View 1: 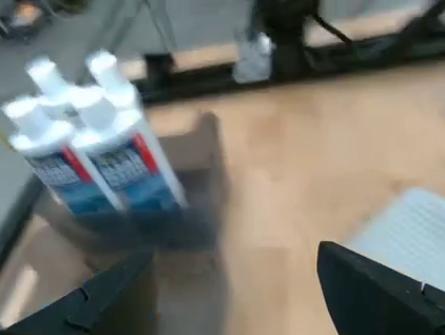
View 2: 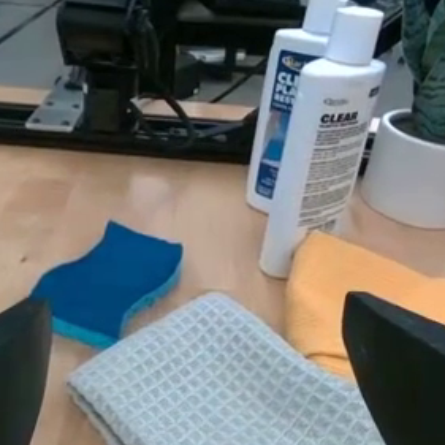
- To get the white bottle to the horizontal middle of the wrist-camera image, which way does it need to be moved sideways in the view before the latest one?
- Right
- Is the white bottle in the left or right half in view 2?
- Right
